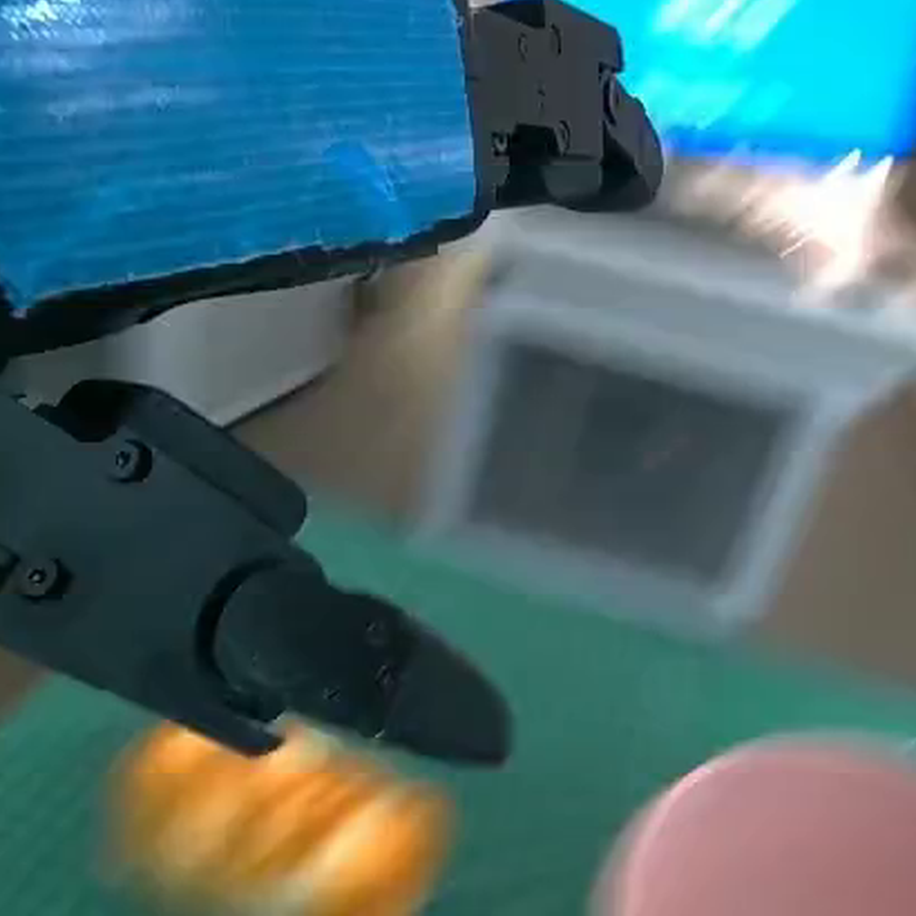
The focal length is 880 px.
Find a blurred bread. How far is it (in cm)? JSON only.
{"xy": [282, 818], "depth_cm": 28.8}
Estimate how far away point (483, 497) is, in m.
1.354
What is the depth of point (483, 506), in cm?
136.0
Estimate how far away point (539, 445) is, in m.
1.317
